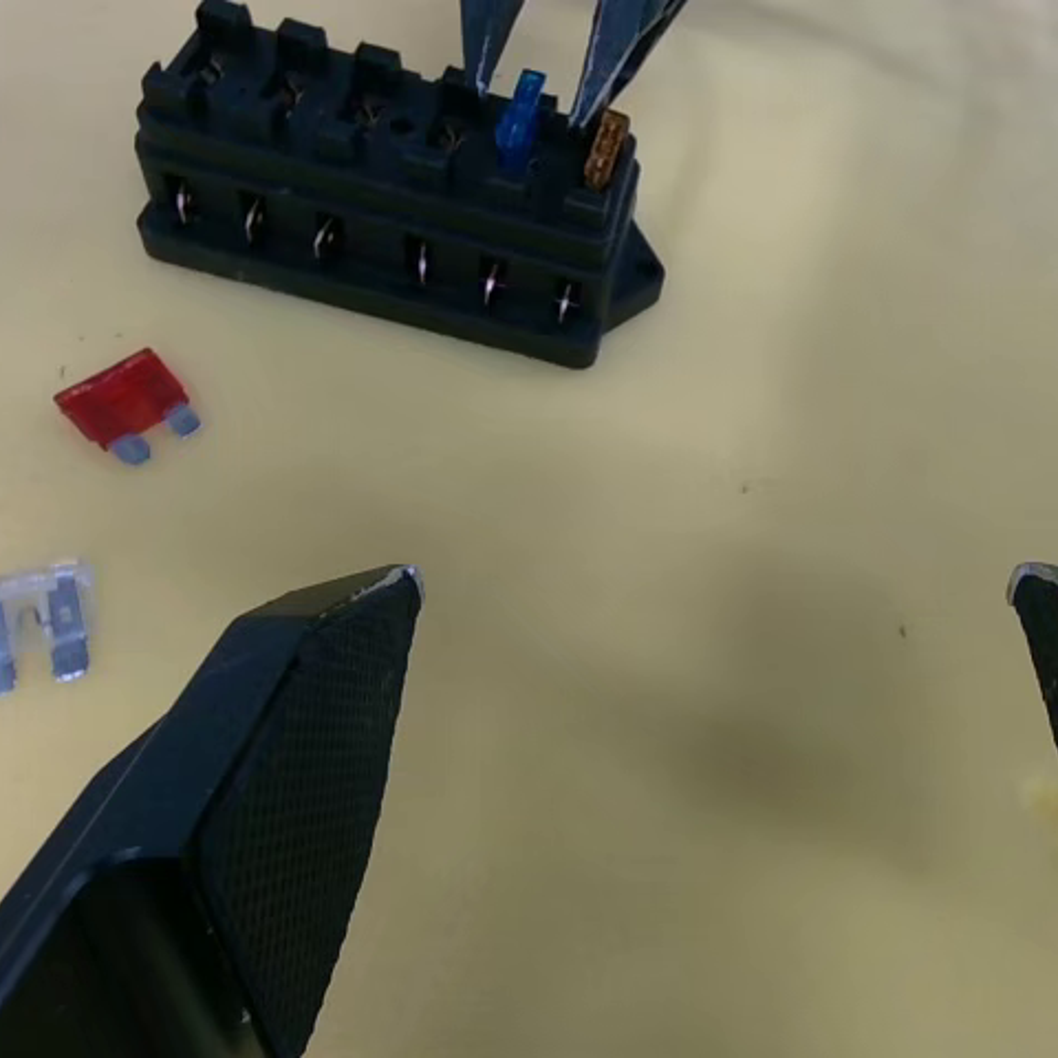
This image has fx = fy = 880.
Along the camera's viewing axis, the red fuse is 16 cm out.
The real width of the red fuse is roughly 2 cm.
